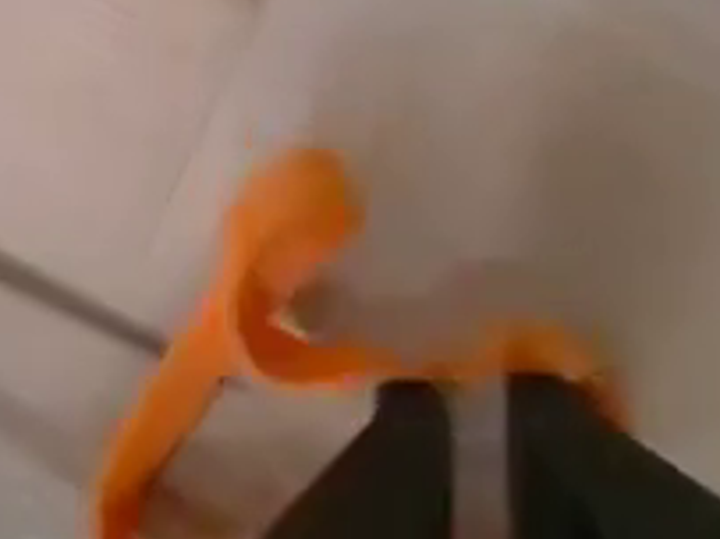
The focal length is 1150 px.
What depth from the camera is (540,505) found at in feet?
0.287

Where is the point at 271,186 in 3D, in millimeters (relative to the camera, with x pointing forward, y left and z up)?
(108, 8, 8)

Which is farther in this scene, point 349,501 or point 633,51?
point 633,51

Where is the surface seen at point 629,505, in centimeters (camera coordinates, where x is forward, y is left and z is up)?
(7.9, -1.8, -1.6)

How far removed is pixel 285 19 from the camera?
0.349ft

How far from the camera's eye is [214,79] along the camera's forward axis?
0.108 meters

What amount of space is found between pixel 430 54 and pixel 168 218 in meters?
0.029

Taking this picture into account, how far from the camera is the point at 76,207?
112 mm

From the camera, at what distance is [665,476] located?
0.276 ft

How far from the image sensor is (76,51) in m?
0.110

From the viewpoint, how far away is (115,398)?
114mm

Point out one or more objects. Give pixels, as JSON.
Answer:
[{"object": "crumpled orange band", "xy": [235, 342]}]

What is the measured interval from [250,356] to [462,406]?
2.1 cm

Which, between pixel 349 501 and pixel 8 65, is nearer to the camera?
pixel 349 501

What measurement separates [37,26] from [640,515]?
7.2cm

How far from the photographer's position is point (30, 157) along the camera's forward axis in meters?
0.112

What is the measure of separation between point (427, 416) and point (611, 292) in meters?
0.022
